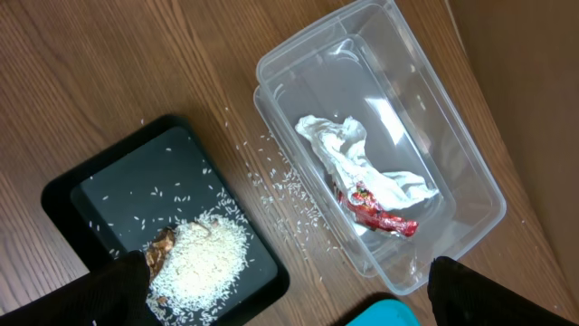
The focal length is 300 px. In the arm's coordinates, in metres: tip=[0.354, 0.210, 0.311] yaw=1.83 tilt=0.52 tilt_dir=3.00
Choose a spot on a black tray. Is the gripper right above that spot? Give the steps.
Black tray: at (95, 198)
Spot straight below the gripper: (239, 192)
Error right in the picture ≈ -0.182 m
Error up in the picture ≈ -0.008 m
Picture right, in the arm's axes = (cos(yaw), sin(yaw)) = (cos(1.83), sin(1.83)) = (-0.256, 0.967)
Picture up, in the arm's axes = (-sin(yaw), cos(yaw)) = (-0.967, -0.256)
Move = error right * picture right + error up * picture up = -0.182 * (-0.256, 0.967) + (-0.008) * (-0.967, -0.256) = (0.054, -0.174) m
Goal = tip + move = (0.354, 0.210) + (0.054, -0.174) = (0.408, 0.036) m
Distance to move = sqrt(0.054^2 + (-0.174)^2) = 0.182 m
Lined up (within 0.02 m)? 0.182 >= 0.02, so no
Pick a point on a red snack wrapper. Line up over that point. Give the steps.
Red snack wrapper: at (373, 216)
Spot straight below the gripper: (239, 192)
Error right in the picture ≈ 0.177 m
Error up in the picture ≈ -0.031 m
Picture right, in the arm's axes = (cos(yaw), sin(yaw)) = (cos(1.83), sin(1.83)) = (-0.256, 0.967)
Picture up, in the arm's axes = (-sin(yaw), cos(yaw)) = (-0.967, -0.256)
Move = error right * picture right + error up * picture up = 0.177 * (-0.256, 0.967) + (-0.031) * (-0.967, -0.256) = (-0.015, 0.179) m
Goal = tip + move = (0.354, 0.210) + (-0.015, 0.179) = (0.339, 0.389) m
Distance to move = sqrt((-0.015)^2 + 0.179^2) = 0.180 m
Already lined up (within 0.02 m)? 0.180 >= 0.02, so no
